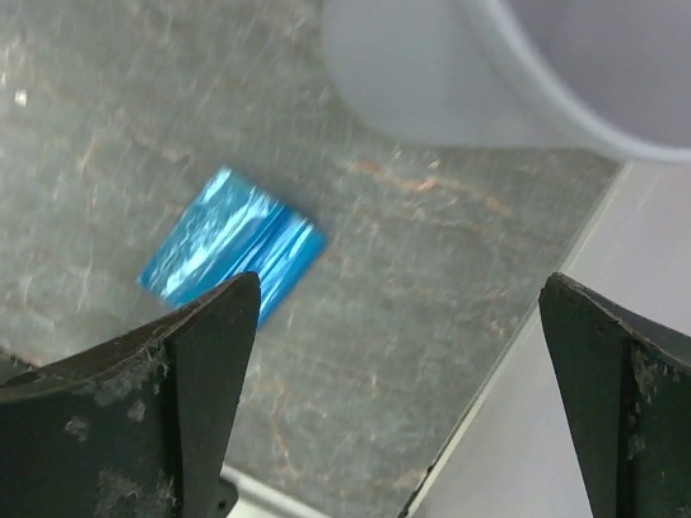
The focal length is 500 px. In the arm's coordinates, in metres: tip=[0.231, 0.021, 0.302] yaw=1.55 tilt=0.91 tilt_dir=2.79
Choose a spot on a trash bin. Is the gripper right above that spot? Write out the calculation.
Trash bin: at (643, 37)
Going straight down, the gripper lands at: (268, 233)
Gap right in the image ≈ 0.234 m
Gap up in the image ≈ 0.138 m
Image right, in the arm's axes = (cos(yaw), sin(yaw)) = (cos(1.55), sin(1.55)) = (0.021, 1.000)
Image up, in the arm's axes = (-sin(yaw), cos(yaw)) = (-1.000, 0.021)
Move = gap right × image right + gap up × image up = 0.234 × (0.021, 1.000) + 0.138 × (-1.000, 0.021) = (-0.133, 0.237) m
Goal = tip + move = (0.231, 0.021) + (-0.133, 0.237) = (0.098, 0.258) m
Distance to move = √((-0.133)² + 0.237²) = 0.272 m
Lined up (within 0.02 m)? 0.272 ≥ 0.02, so no
